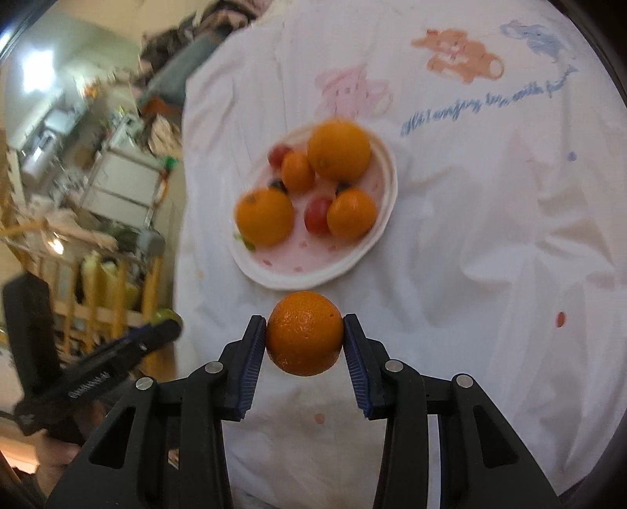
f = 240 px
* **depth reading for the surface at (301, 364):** 0.10 m.
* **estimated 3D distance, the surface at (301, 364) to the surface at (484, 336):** 0.12 m.
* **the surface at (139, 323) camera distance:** 1.30 m.
